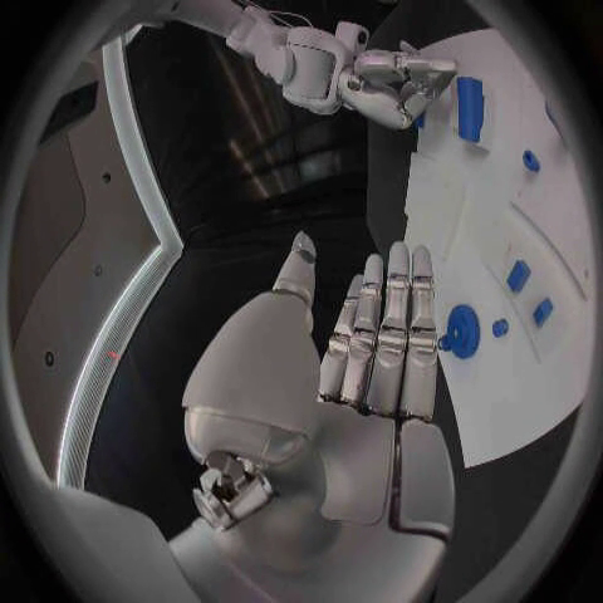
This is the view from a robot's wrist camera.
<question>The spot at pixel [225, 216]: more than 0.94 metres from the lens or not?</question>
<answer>Yes</answer>
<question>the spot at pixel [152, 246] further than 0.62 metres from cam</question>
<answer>Yes</answer>
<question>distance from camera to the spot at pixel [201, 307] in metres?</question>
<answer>1.025 metres</answer>
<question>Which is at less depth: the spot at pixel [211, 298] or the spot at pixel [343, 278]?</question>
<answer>The spot at pixel [343, 278]</answer>
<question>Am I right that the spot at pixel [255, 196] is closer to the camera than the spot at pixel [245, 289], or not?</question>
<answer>No</answer>
